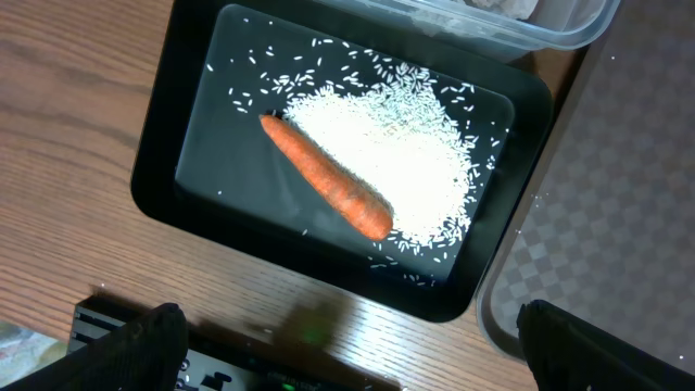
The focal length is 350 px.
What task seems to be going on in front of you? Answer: It looks like a food-handling task, perhaps picking the carrot out of the tray of white grains, though the exact goal isn't clear.
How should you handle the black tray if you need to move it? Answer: Keep it level and move it slowly so that the loose white grains don't spill.
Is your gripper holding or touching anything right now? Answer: No, your gripper's fingers are apart with nothing visible between them.
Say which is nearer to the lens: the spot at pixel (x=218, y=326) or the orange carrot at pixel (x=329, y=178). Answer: The orange carrot at pixel (x=329, y=178), it seems.
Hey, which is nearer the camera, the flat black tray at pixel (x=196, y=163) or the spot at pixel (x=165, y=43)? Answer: The spot at pixel (x=165, y=43) is closer.
